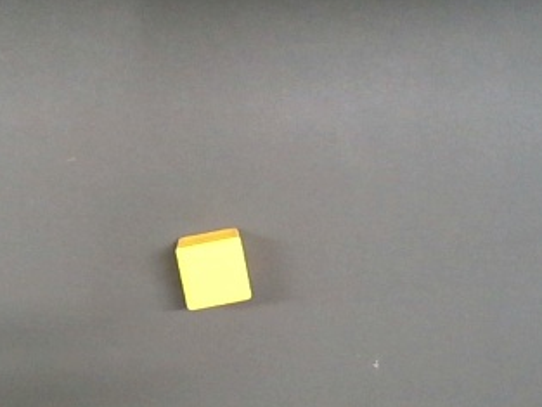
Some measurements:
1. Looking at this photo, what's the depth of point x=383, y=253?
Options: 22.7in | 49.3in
22.7in
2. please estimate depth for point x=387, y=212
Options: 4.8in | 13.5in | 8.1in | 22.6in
22.6in
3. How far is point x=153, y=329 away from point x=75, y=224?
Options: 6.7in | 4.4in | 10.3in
4.4in
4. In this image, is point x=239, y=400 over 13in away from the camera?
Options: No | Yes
Yes
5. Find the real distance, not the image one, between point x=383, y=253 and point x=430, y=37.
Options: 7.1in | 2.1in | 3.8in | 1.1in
7.1in
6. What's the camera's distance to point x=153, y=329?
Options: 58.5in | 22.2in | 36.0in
22.2in
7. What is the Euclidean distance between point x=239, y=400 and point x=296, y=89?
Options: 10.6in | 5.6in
10.6in
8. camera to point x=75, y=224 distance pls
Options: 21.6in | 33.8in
21.6in
